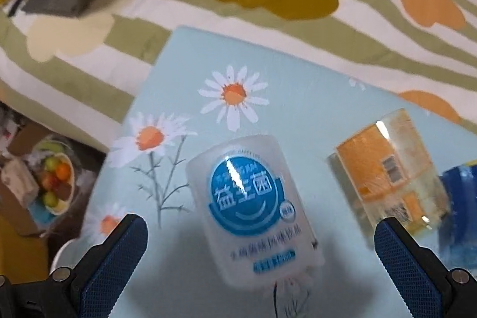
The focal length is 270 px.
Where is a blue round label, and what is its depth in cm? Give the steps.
Pixel: (248, 199)
Endpoints: (226, 158), (263, 232)
Size in pixels = √((263 - 226)² + (232 - 158)²) = 83 px
True size ≈ 4.1 cm
Depth = focal length × true size / size in pixels = 270 × 4.1 / 83 = 13.3 cm
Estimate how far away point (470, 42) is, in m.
0.526
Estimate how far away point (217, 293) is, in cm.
16.4
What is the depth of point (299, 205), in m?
0.142
